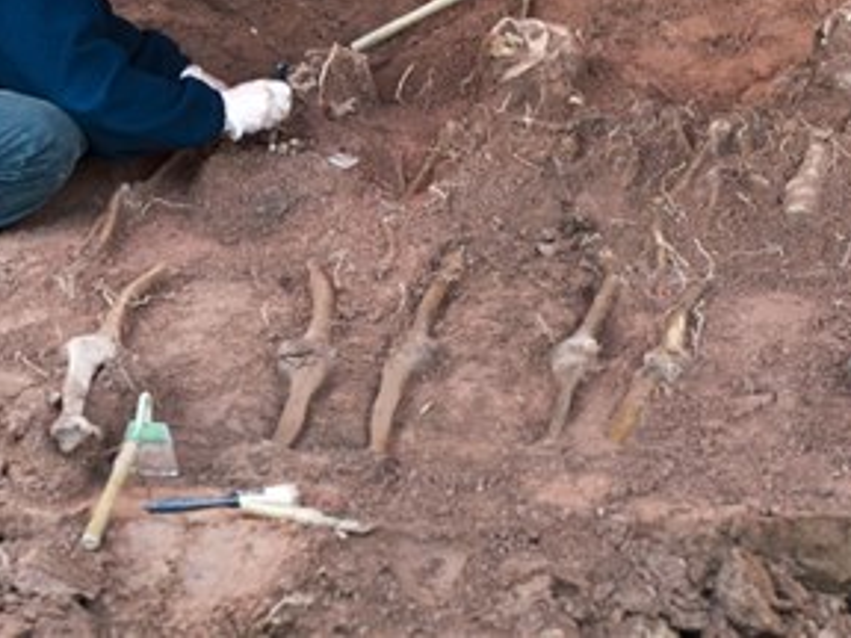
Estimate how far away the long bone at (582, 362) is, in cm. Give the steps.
Edges: (619, 286), (544, 435)
Real size ≈ 33.1 cm
Size in pixels = sqrt((619 - 544)^2 + (435 - 286)^2) = 167 px
Focal length ≈ 2090 px
Distance = focal length * real size / size in pixels = 2090 * 33.1 / 167 = 414.2 cm
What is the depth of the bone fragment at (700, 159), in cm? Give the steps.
Edges: (722, 117), (676, 195)
Real size ≈ 20.4 cm
Size in pixels = sqrt((722 - 676)^2 + (195 - 117)^2) = 91 px
Distance = focal length * real size / size in pixels = 2090 * 20.4 / 91 = 468.5 cm
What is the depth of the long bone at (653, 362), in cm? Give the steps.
Edges: (710, 280), (609, 440)
Real size ≈ 37.1 cm
Size in pixels = sqrt((710 - 609)^2 + (440 - 280)^2) = 189 px
Distance = focal length * real size / size in pixels = 2090 * 37.1 / 189 = 410.3 cm
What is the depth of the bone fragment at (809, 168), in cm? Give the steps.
Edges: (820, 129), (793, 215)
Real size ≈ 20.0 cm
Size in pixels = sqrt((820 - 793)^2 + (215 - 129)^2) = 90 px
Distance = focal length * real size / size in pixels = 2090 * 20.0 / 90 = 464.4 cm
